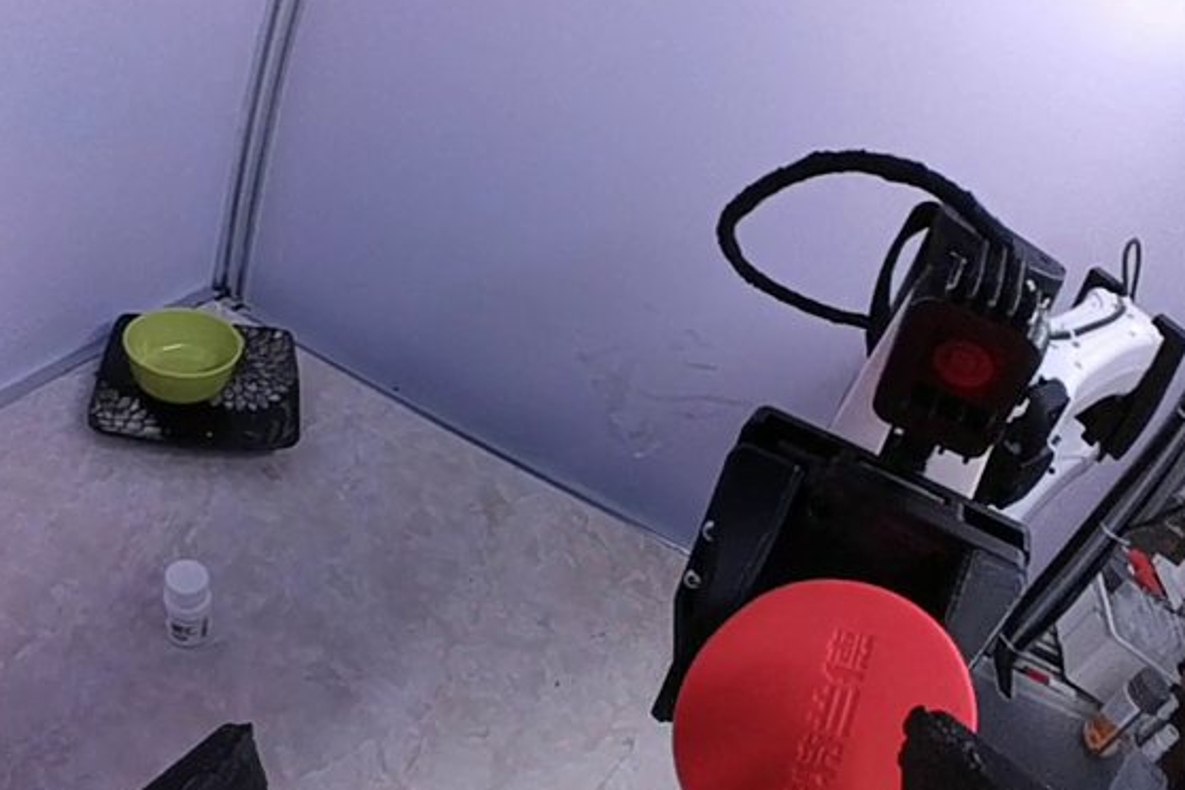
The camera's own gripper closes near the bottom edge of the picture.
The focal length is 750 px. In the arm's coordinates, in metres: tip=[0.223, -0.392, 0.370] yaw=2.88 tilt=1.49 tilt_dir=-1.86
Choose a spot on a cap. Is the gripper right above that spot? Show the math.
Cap: at (799, 695)
Going straight down, the gripper lands: below the picture
Offset right in the picture ≈ 0.036 m
Offset up in the picture ≈ 0.017 m
Picture right, in the arm's axes = (cos(yaw), sin(yaw)) = (cos(2.88), sin(2.88)) = (-0.966, 0.259)
Picture up, in the arm's axes = (-sin(yaw), cos(yaw)) = (-0.259, -0.966)
Move = offset right × picture right + offset up × picture up = 0.036 × (-0.966, 0.259) + 0.017 × (-0.259, -0.966) = (-0.039, -0.007) m
Goal = tip + move = (0.223, -0.392) + (-0.039, -0.007) = (0.184, -0.399) m
Distance to move = √((-0.039)² + (-0.007)²) = 0.040 m
Lined up (within 0.02 m)? 0.040 ≥ 0.02, so no
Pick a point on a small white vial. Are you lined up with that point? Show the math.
Small white vial: at (185, 576)
Going straight down, the gripper lands: below the picture
Offset right in the picture ≈ -0.162 m
Offset up in the picture ≈ 0.258 m
Picture right, in the arm's axes = (cos(yaw), sin(yaw)) = (cos(2.88), sin(2.88)) = (-0.966, 0.259)
Picture up, in the arm's axes = (-sin(yaw), cos(yaw)) = (-0.259, -0.966)
Move = offset right × picture right + offset up × picture up = -0.162 × (-0.966, 0.259) + 0.258 × (-0.259, -0.966) = (0.090, -0.291) m
Goal = tip + move = (0.223, -0.392) + (0.090, -0.291) = (0.313, -0.683) m
Distance to move = √(0.090² + (-0.291)²) = 0.305 m
Lined up (within 0.02 m)? 0.305 ≥ 0.02, so no
